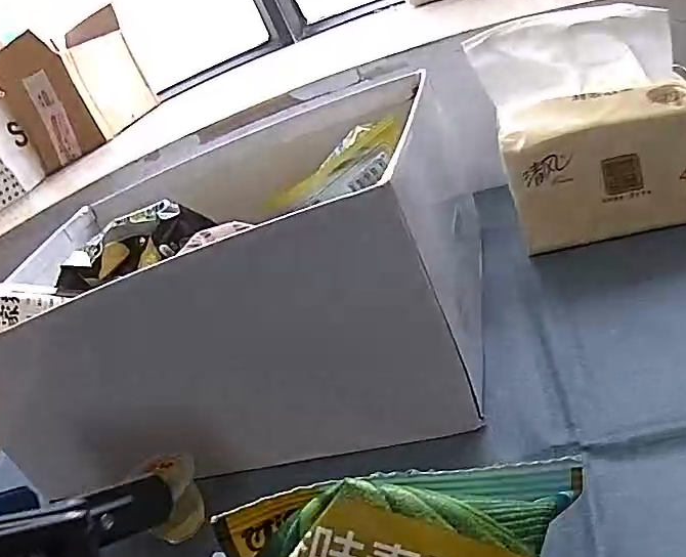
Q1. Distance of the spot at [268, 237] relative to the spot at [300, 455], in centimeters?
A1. 11.7

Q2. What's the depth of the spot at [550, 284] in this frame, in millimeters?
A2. 347

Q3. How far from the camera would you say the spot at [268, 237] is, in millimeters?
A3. 238

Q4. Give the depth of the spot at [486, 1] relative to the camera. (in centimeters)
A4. 58.3

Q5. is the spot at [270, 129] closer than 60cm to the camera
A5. yes

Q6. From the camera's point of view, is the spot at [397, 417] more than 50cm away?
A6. no

